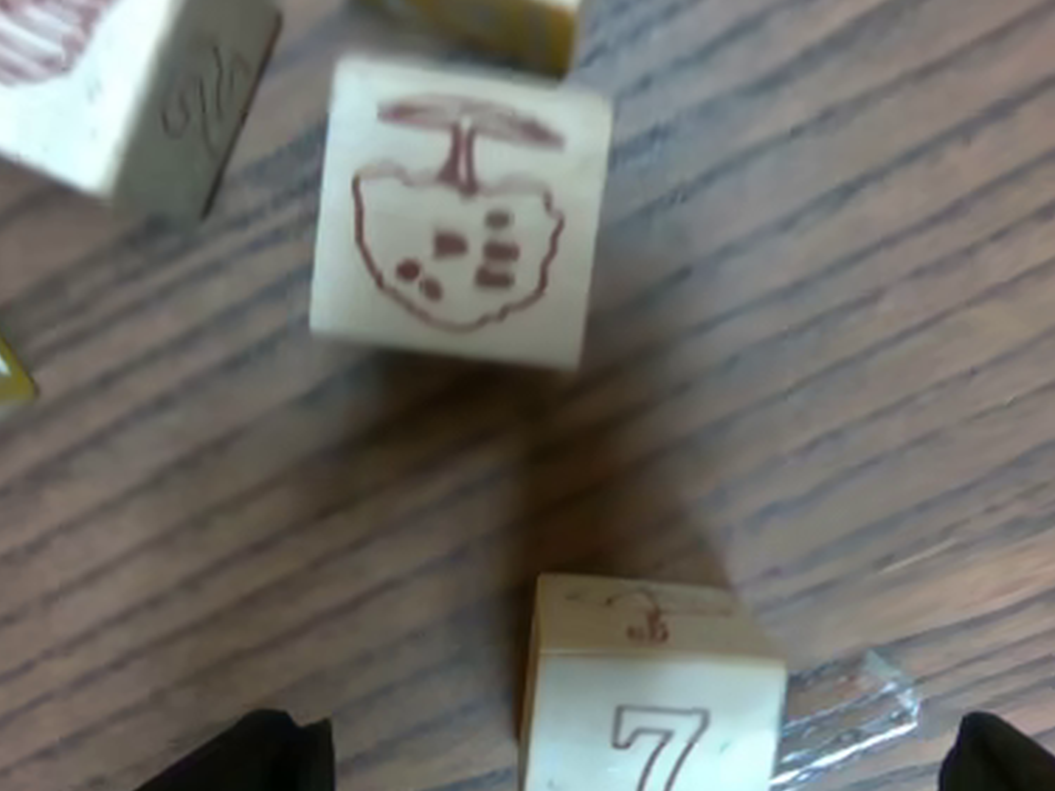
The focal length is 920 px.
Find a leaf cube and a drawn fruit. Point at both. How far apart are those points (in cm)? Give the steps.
Leaf cube: pixel (12, 35), depth ≈ 9.3 cm
Drawn fruit: pixel (462, 212), depth ≈ 9.9 cm
Gap across the image ≈ 4.8 cm
Depth gap = 9.9 - 9.3 = 0.6 cm
Total distance = √(gap across the image² + depth gap²) = √(4.8² + 0.6²) = 4.8 cm
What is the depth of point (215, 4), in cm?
10.1
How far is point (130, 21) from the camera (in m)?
0.09
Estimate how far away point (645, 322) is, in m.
0.13
